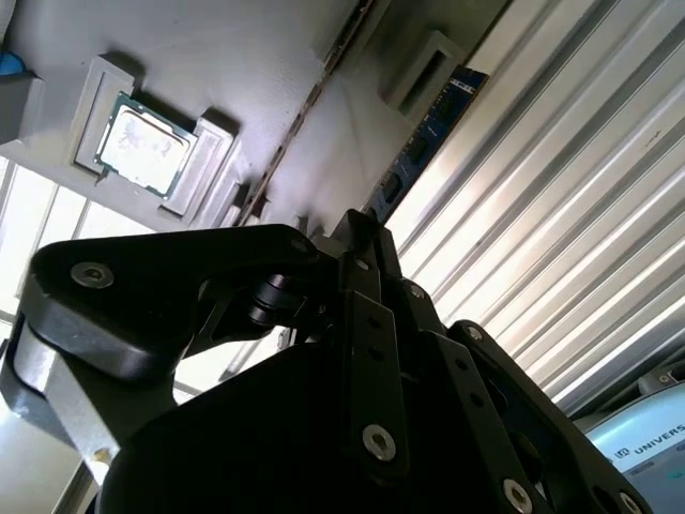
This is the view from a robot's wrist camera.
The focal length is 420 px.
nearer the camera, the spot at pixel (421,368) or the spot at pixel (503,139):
spot at pixel (421,368)
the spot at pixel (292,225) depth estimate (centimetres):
23.0
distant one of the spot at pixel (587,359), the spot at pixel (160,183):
spot at pixel (587,359)
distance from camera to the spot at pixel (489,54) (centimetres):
19.7
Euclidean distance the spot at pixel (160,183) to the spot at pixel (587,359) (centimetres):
30.1
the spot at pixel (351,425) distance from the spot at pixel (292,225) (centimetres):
17.4
